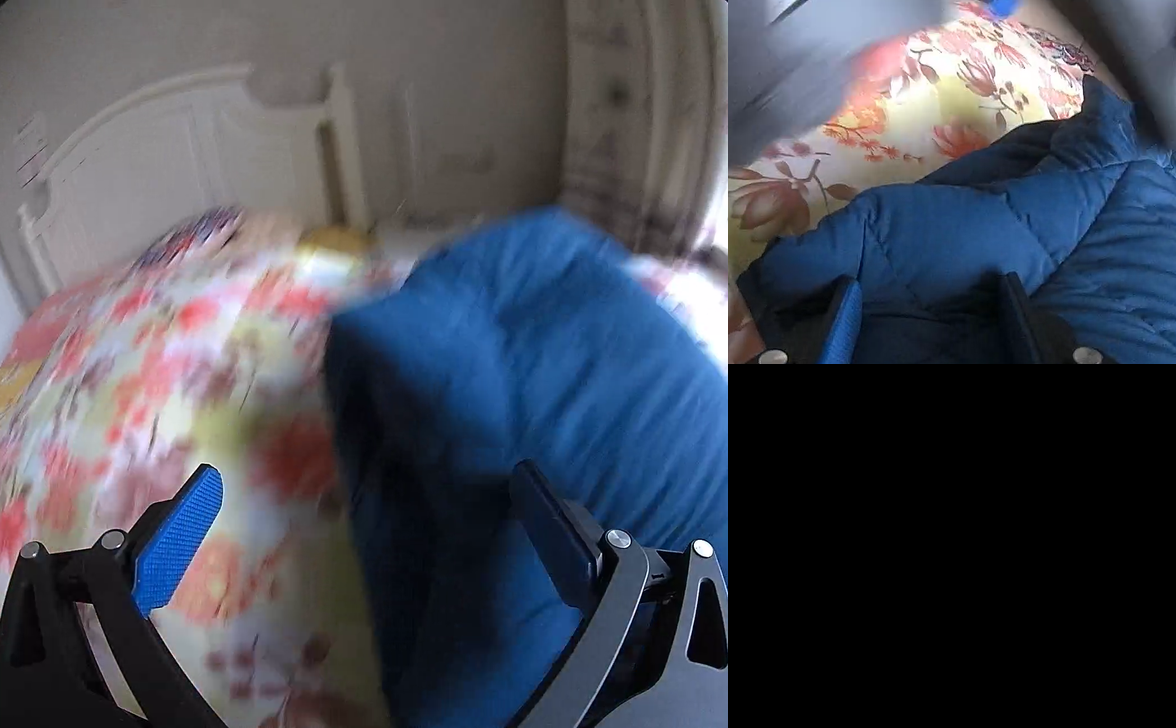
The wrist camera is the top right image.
distance from camera to the spot at pixel (964, 125) (centimeters)	38.0
lens-to-spot at pixel (854, 186) distance (centimeters)	27.1
distance from the spot at pixel (964, 125) to the spot at pixel (979, 100) (centimeters)	4.9
the spot at pixel (968, 16) depth (from camera) (centimeters)	52.0
viewer distance to the spot at pixel (829, 170) (centimeters)	26.8
camera depth of the spot at pixel (969, 124) (centimeters)	38.6
